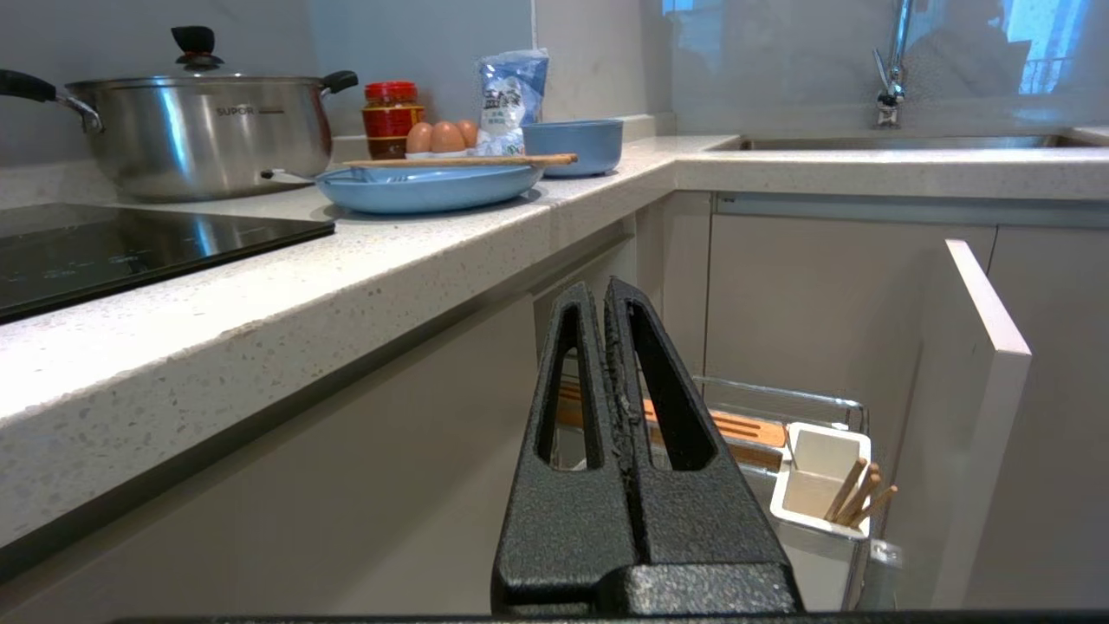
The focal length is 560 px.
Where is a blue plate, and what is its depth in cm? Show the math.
Pixel: (425, 189)
Edge pixels: (322, 192), (530, 187)
Apparent size = √((530 - 322)² + (192 - 187)²) = 208 px
Physical size ≈ 16.5 cm
Distance from the camera = focal length × physical size / apparent size = 560 × 16.5 / 208 = 44.4 cm
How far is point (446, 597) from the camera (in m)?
0.439
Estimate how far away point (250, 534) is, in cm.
27.4
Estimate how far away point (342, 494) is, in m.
0.325
